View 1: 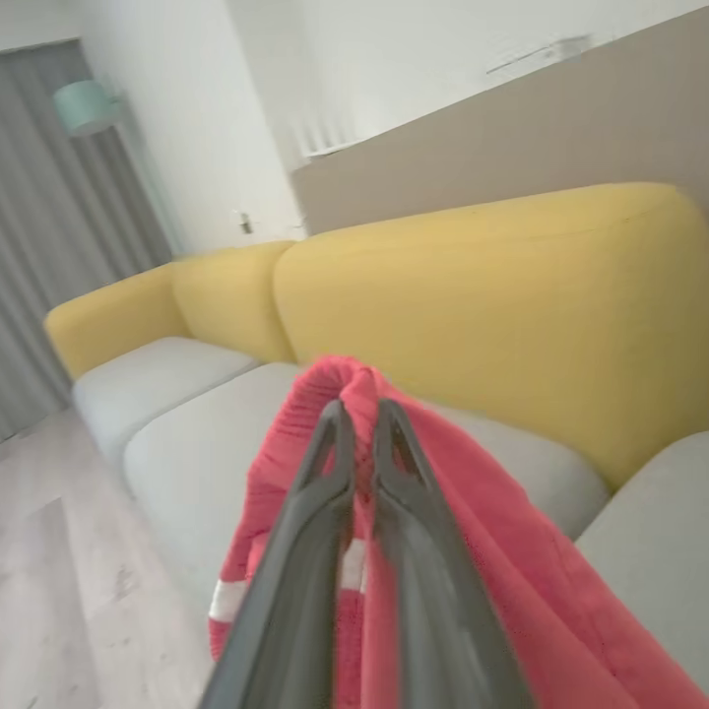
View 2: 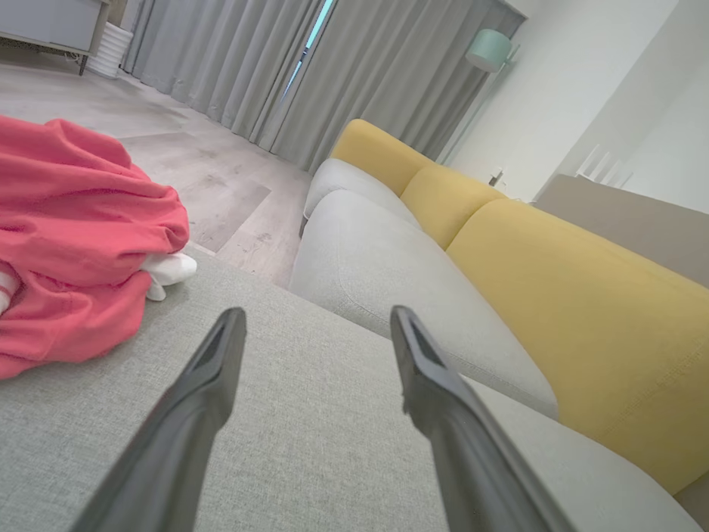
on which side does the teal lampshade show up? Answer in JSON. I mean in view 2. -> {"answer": "right"}
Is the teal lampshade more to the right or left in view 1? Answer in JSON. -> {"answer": "left"}
